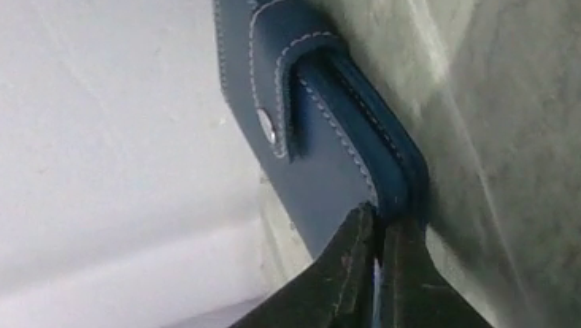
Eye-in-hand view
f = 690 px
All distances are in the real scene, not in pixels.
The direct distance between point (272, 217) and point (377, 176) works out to 12.2 in.
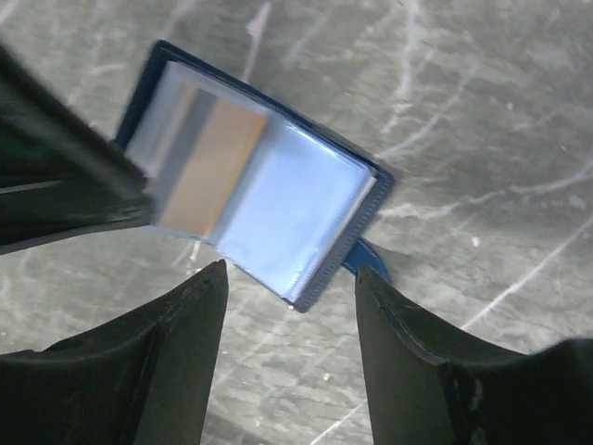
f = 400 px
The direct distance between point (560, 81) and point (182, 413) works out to 8.9 in.
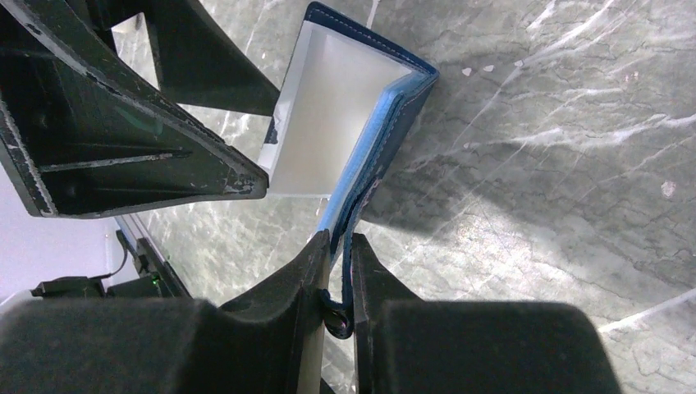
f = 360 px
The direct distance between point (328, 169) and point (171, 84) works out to 4.3 in.
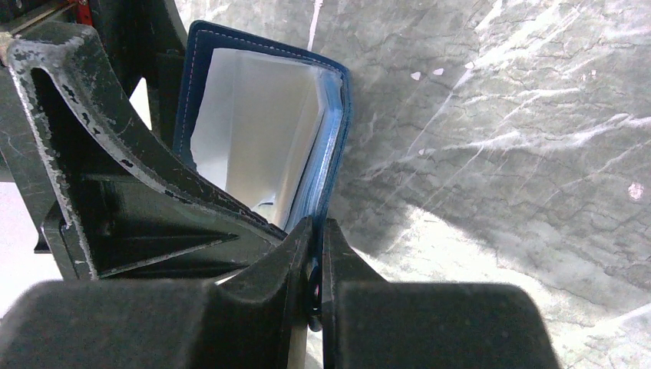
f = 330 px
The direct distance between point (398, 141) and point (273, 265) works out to 4.0 in.
